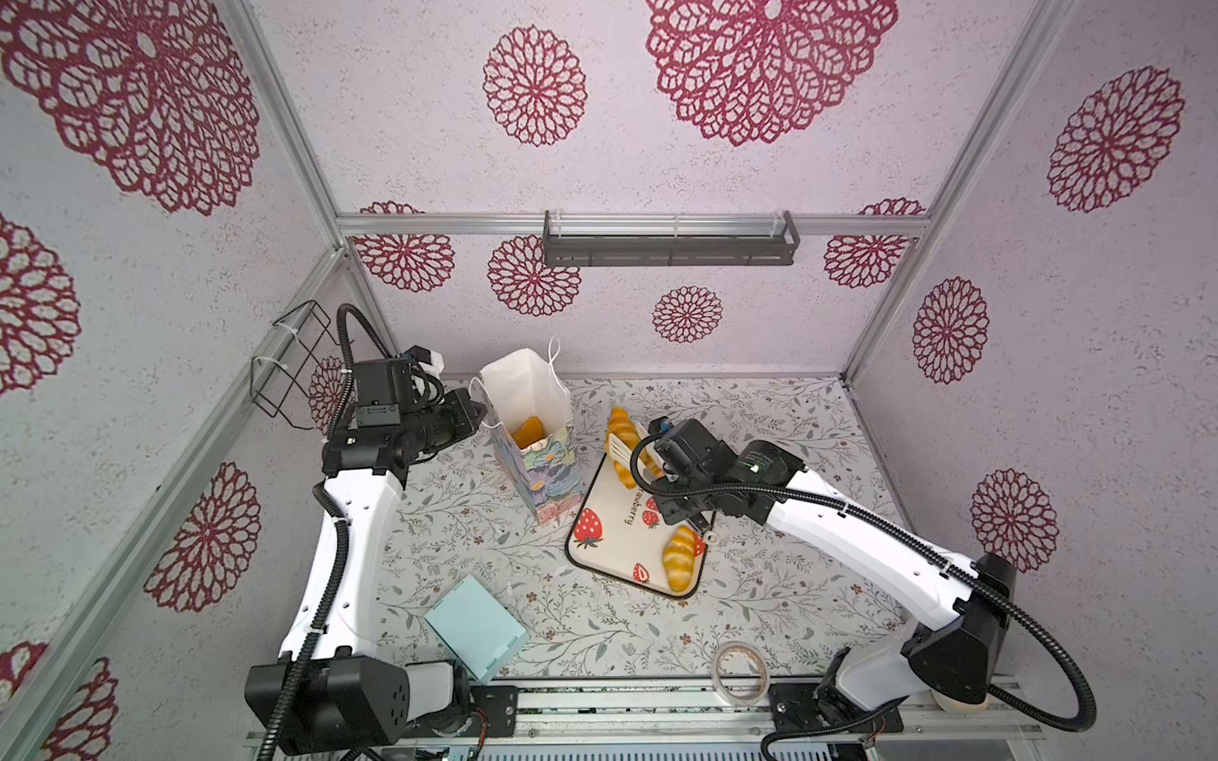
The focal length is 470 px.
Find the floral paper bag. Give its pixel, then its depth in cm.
(526, 400), 102.1 cm
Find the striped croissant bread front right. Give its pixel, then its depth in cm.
(679, 553), 89.0 cm
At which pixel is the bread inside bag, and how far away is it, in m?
(531, 429), 1.042 m
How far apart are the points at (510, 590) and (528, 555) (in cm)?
7.3
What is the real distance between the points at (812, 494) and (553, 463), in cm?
46.7
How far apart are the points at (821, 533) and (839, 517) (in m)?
0.02
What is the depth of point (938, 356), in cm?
97.2
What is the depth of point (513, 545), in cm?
94.9
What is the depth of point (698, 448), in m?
0.56
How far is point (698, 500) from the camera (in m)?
0.60
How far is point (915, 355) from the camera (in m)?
1.04
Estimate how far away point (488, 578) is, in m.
0.90
